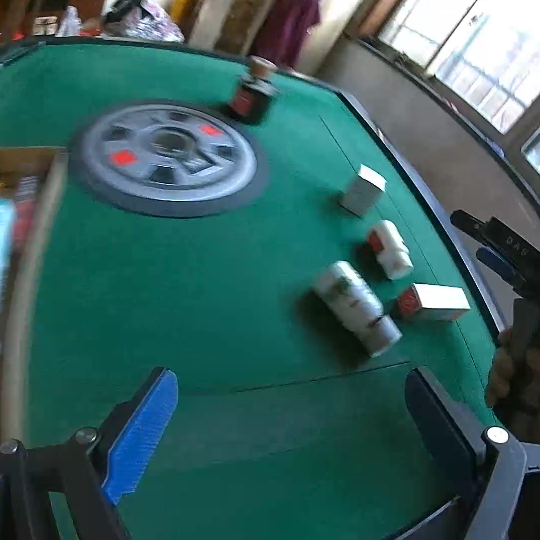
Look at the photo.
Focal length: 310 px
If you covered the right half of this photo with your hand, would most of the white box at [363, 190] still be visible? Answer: no
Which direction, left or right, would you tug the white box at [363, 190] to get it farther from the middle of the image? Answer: right
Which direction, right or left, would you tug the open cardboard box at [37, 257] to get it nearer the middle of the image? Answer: right
